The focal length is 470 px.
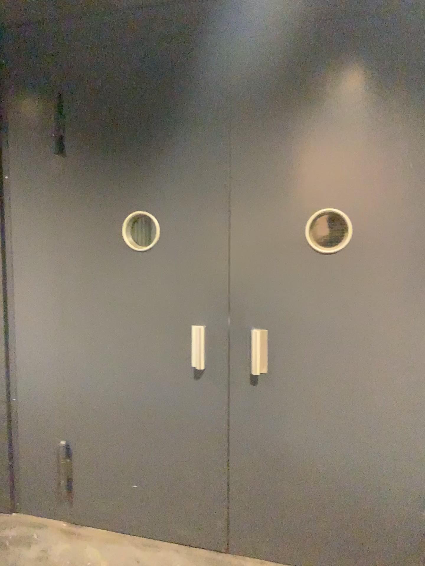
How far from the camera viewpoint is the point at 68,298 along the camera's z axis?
2.42m

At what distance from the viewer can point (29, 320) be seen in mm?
2506

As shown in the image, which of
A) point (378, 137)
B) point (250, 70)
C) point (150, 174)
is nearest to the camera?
point (378, 137)

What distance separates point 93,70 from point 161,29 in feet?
1.28

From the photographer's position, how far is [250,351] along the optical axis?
2.17 m

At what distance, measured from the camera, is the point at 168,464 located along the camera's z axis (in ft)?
7.66

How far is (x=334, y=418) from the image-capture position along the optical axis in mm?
2092

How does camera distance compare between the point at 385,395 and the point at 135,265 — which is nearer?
the point at 385,395

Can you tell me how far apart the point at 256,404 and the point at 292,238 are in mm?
781

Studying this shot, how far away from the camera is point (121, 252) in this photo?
7.59 ft

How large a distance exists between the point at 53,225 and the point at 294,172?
1.24 meters

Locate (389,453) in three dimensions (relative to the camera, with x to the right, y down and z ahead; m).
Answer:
(0.76, 0.74, 2.04)

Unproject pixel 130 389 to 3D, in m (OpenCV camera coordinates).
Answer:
(-0.41, 0.54, 2.36)

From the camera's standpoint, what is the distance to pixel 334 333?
6.78 ft

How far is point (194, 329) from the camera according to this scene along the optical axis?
87.4 inches

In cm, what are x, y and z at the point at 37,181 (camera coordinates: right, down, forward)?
(-90, -51, 242)

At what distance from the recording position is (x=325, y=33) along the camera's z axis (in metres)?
1.98

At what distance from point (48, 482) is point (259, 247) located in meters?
1.71

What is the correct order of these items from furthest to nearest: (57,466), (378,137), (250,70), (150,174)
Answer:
(57,466) → (150,174) → (250,70) → (378,137)

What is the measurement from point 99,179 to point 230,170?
0.66m

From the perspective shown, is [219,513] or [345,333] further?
[219,513]

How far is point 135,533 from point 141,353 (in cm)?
94

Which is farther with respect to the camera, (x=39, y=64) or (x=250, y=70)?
(x=39, y=64)
